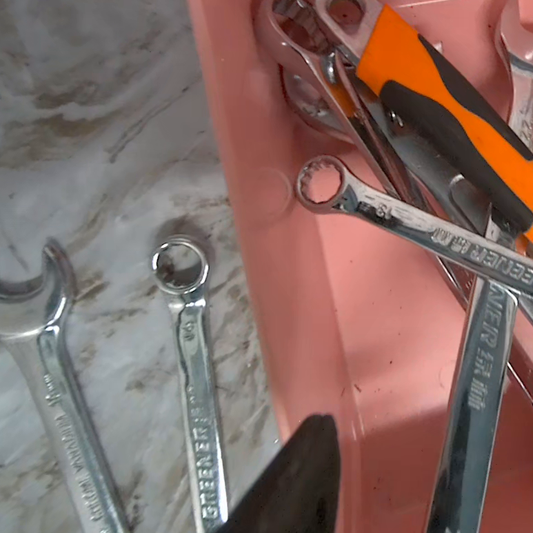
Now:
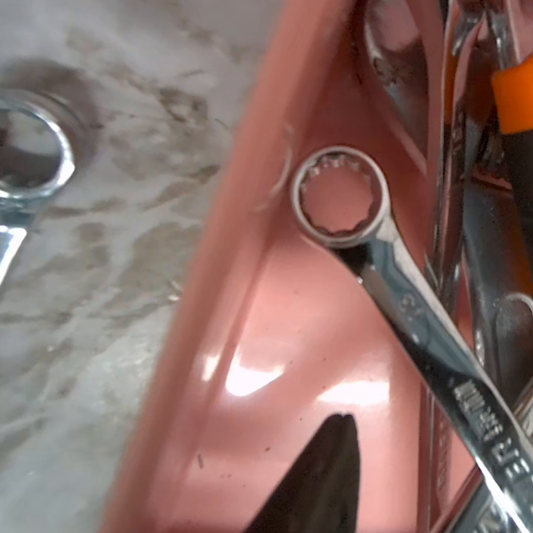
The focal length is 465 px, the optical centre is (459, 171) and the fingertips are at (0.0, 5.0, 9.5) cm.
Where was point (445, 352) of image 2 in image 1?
[416, 223]
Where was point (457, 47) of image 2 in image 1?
[332, 74]
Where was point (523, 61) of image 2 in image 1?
[361, 56]
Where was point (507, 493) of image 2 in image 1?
[494, 275]
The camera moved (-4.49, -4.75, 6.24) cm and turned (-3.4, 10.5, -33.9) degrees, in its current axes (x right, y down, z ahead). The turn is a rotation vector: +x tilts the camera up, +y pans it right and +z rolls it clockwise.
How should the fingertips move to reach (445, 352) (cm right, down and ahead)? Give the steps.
Match in image 1: (416, 223)
Lens distortion: small
Without the rotation = (416, 223) rotated by (3.4, -10.5, 33.9) degrees = (318, 139)
Parallax in y = 139 - 352 = -213 px
Pixels from centre = 139 - 171 = -32 px
Depth = (focal length * move down - pixels from centre * move ahead) / parallax = (465 * (-4.75) - (-32) * 6.24) / (-213) = (-2208.75 - (-199.68)) / (-213) = -2009.07 / (-213) = 9.4 cm
Right of the camera ~ -0.3 cm
Down from the camera ~ 3.4 cm
From the fingertips = (right, down, depth) - fingertips = (-0.3, 3.4, 9.4) - (0.0, 5.0, 9.5) = (-0.3, -1.6, -0.1) cm
If I closed now, would that point be between the fingertips? maybe
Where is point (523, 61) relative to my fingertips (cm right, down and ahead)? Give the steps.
Match in image 1: (361, 56)
Lens distortion: small
Without the rotation = (361, 56) rotated by (3.4, -10.5, 33.9) degrees = (366, -41)
Parallax in x = 366 - 523 = -157 px
Pixels from centre = 366 - 459 = -93 px
Depth = (focal length * move right - pixels from centre * move ahead) / parallax = (465 * (-4.49) - (-93) * 6.24) / (-157) = (-2087.85 - (-580.32)) / (-157) = -1507.53 / (-157) = 9.6 cm
Right of the camera ~ 1.3 cm
Down from the camera ~ -2.1 cm
From the fingertips = (right, down, depth) - fingertips = (1.3, -2.1, 9.6) - (0.0, 5.0, 9.5) = (1.3, -7.1, 0.1) cm
If I closed now, would that point be between the fingertips? no
